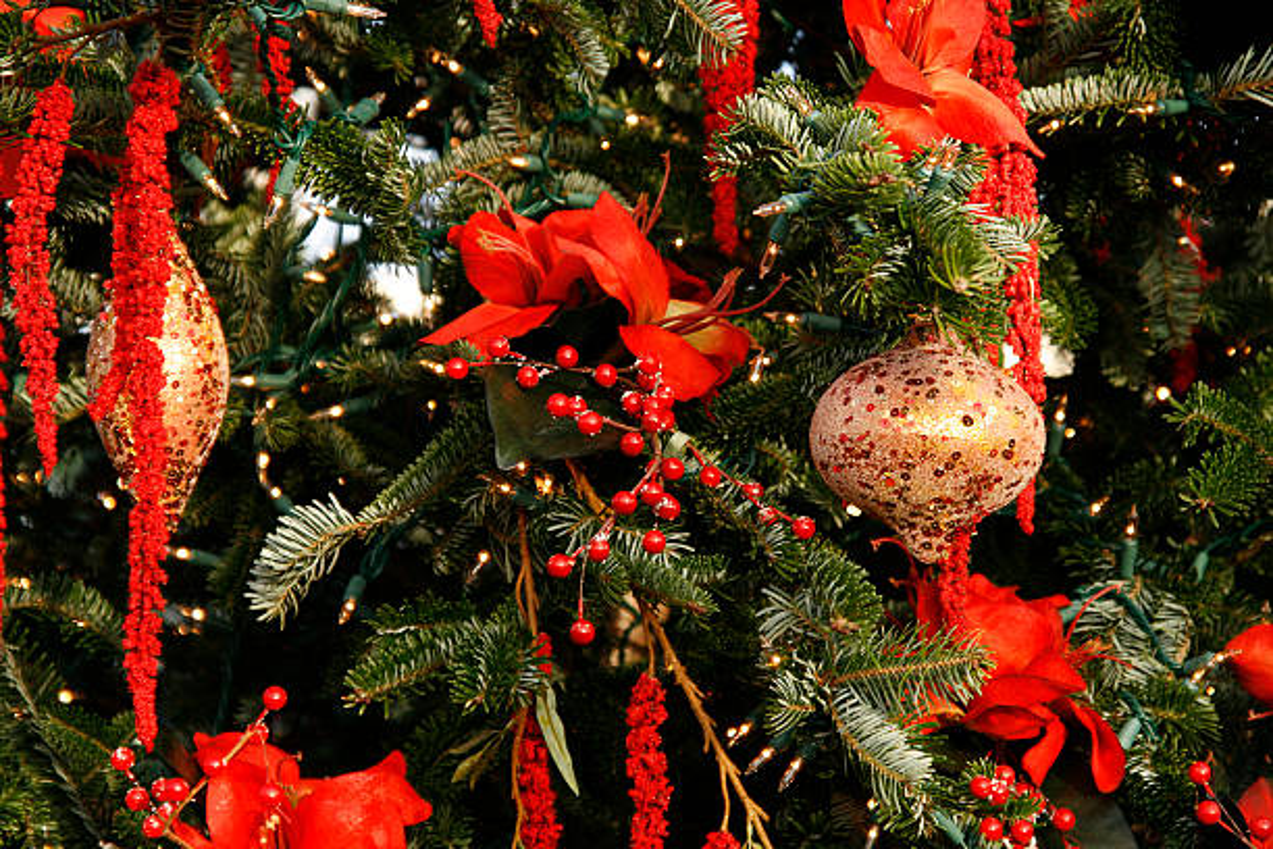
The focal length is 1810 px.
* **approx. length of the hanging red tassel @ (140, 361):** 34 cm.
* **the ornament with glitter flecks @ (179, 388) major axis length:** 15 cm.
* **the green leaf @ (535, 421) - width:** 5 cm.
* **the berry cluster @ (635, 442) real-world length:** 19 cm.
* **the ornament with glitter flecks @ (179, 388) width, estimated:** 8 cm.
